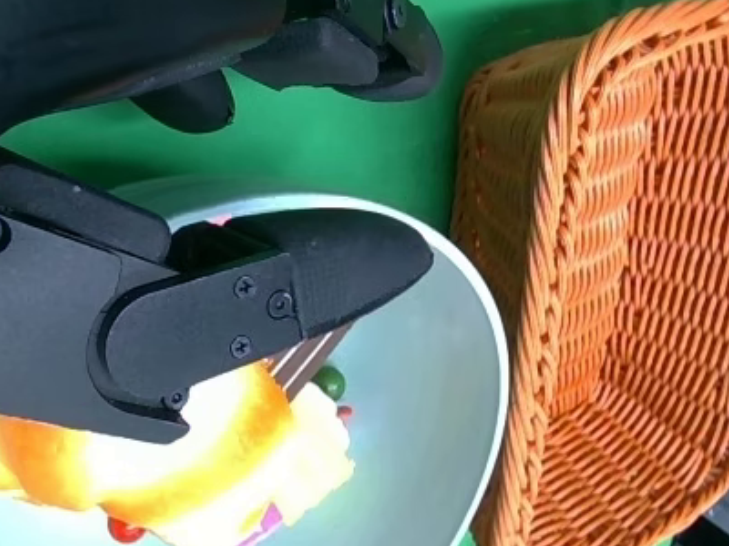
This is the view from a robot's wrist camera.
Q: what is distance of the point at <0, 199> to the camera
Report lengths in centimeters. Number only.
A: 9.7
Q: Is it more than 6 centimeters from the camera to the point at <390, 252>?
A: yes
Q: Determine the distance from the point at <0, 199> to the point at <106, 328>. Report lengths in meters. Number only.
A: 0.024
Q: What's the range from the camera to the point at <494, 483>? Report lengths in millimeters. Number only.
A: 301
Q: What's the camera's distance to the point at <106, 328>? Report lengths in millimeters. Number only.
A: 98
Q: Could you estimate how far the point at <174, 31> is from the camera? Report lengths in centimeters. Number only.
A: 7.9
